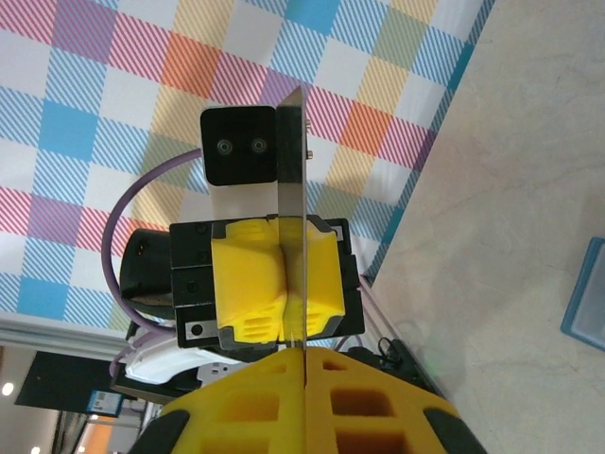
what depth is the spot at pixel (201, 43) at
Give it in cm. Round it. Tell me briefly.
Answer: 64 centimetres from the camera.
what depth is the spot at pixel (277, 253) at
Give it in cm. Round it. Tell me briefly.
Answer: 13 centimetres from the camera.
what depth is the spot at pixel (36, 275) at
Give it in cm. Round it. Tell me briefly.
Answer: 73 centimetres from the camera.
